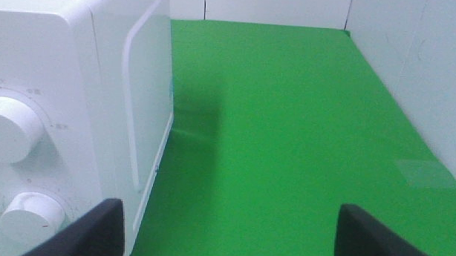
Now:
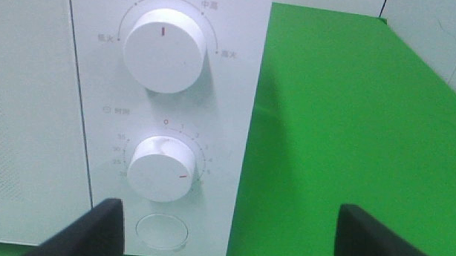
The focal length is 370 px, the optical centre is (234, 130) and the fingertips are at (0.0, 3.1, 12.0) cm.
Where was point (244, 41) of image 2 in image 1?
[72, 117]
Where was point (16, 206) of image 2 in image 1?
out of view
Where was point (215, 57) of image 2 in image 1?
[51, 129]
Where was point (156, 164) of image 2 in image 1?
[21, 217]
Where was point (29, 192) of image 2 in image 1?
out of view
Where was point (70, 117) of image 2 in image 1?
out of view
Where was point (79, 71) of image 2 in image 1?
out of view
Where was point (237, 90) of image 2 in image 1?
[78, 153]
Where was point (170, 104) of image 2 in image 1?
[28, 167]
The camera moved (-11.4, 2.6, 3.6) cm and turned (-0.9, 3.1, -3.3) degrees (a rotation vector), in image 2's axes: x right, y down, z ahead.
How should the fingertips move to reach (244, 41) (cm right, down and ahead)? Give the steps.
In image 1: (72, 117)
Lens distortion: small
With the camera's turn undone = (72, 117) rotated by (0.9, -3.1, 3.3) degrees = (49, 101)
Parallax in x = 49 - 244 = -195 px
Pixels from centre = 49 - 234 = -185 px
Depth = (focal length * move right - pixels from centre * move ahead) / parallax = (370 * (-11.4) - (-185) * 3.6) / (-195) = (-4218 - (-666)) / (-195) = -3552 / (-195) = 18.2 cm
Right of the camera = (x - centre x) * depth / focal length = (244 - 234) * 18.2 / 370 = 0.5 cm
Down from the camera = (y - centre y) * depth / focal length = (41 - 130) * 18.2 / 370 = -4.4 cm
From the fingertips = (right, down, depth) - fingertips = (0.5, -4.4, 18.2) - (0.0, 3.1, 12.0) = (0.5, -7.5, 6.2) cm
Would closing now pinch that exact spot? no
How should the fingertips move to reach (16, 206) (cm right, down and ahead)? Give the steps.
In image 1: out of view, so can't triangulate
Estimated depth ~ 24.4 cm
Right of the camera ~ -14.1 cm
Down from the camera ~ 4.9 cm
From the fingertips = (right, down, depth) - fingertips = (-14.1, 4.9, 24.4) - (0.0, 3.1, 12.0) = (-14.1, 1.8, 12.4) cm
Would closing now pinch that exact spot? no
